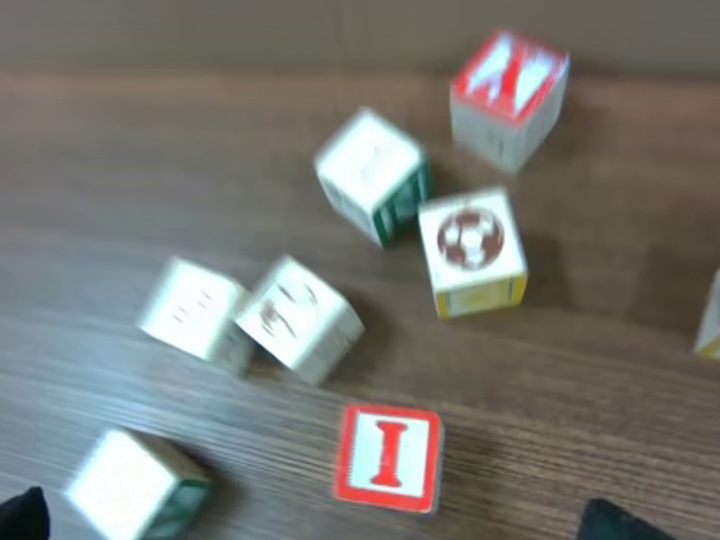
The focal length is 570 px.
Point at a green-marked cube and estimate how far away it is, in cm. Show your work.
Location: (138, 487)
Edge pixels: (91, 453), (184, 528)
Span in the image = sqrt((184 - 91)^2 + (528 - 453)^2) = 119 px
True span: about 4.5 cm
Depth = focal length * true span / span in the image = 570 * 4.5 / 119 = 21.6 cm
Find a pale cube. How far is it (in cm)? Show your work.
Location: (468, 230)
Edge pixels: (462, 194), (485, 308)
Span in the image = sqrt((485 - 462)^2 + (308 - 194)^2) = 116 px
True span: about 4.2 cm
Depth = focal length * true span / span in the image = 570 * 4.2 / 116 = 20.6 cm
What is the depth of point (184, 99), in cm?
29.3
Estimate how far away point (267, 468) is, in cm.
21.9
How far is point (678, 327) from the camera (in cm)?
19.7
